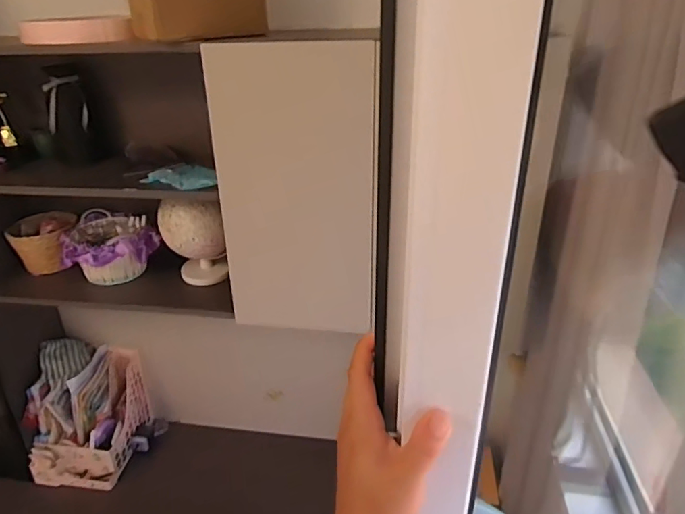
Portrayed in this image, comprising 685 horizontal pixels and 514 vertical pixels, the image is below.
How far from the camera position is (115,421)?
155.3cm

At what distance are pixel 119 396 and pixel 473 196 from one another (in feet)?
5.249

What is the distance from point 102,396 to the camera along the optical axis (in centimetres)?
152.8

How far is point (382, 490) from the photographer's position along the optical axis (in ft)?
1.097

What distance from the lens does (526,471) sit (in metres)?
1.302

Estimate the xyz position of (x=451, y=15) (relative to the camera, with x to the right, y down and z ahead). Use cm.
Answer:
(4.8, -10.6, 22.5)

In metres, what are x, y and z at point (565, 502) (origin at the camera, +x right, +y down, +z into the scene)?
(0.534, 0.587, 1.236)

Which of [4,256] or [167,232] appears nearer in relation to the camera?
[167,232]

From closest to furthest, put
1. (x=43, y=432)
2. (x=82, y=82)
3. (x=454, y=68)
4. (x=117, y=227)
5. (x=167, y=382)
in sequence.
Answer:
(x=454, y=68) < (x=82, y=82) < (x=117, y=227) < (x=43, y=432) < (x=167, y=382)

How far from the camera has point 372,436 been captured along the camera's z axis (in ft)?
1.162

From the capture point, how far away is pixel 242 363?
1947mm

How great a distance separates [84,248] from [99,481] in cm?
81.8

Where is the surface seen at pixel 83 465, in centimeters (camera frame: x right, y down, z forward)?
(-80.7, 65.0, 154.5)

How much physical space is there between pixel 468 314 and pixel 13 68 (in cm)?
125.7

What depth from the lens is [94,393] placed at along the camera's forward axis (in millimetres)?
1506

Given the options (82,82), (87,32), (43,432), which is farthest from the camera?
(43,432)

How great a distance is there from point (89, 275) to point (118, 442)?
0.618m

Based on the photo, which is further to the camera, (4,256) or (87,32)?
(4,256)

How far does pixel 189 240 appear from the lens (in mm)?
1174

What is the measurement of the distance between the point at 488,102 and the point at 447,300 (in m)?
0.112

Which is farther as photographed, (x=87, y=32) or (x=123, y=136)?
(x=123, y=136)

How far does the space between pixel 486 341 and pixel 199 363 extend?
5.485ft

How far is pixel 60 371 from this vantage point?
149.8cm
